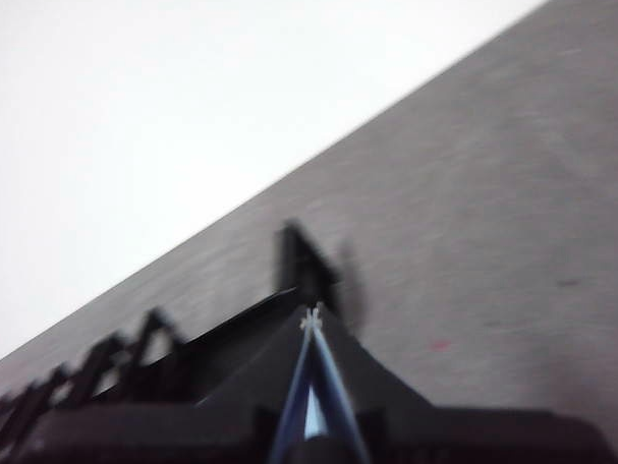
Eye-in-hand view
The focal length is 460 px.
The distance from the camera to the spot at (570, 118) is 43 centimeters.
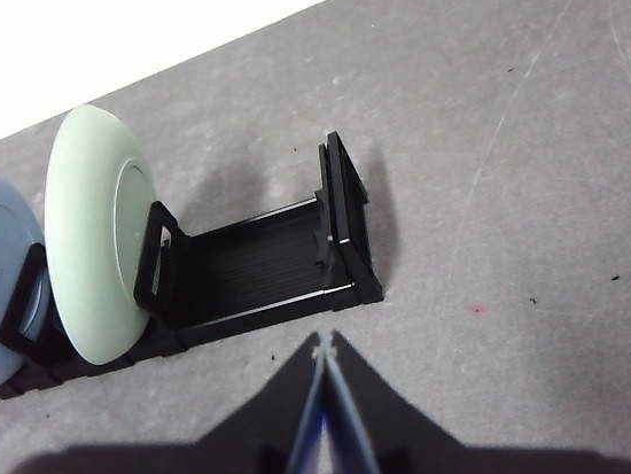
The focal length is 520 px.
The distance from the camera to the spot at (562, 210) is 38 centimeters.
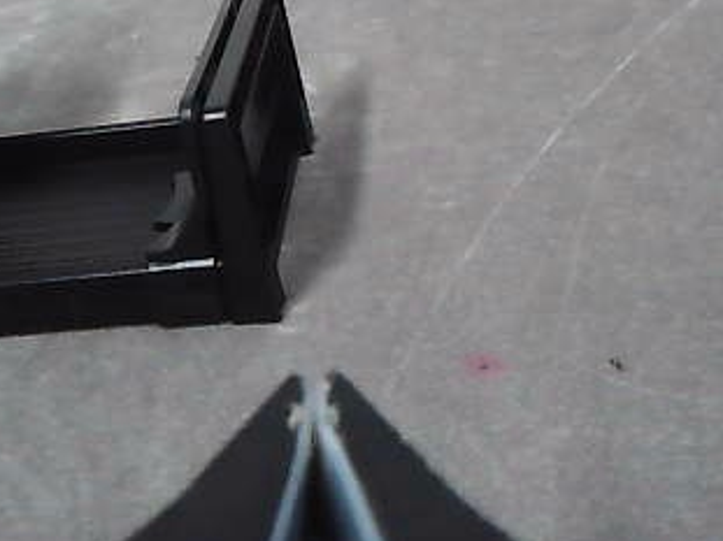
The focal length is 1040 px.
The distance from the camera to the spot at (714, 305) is 32 centimeters.
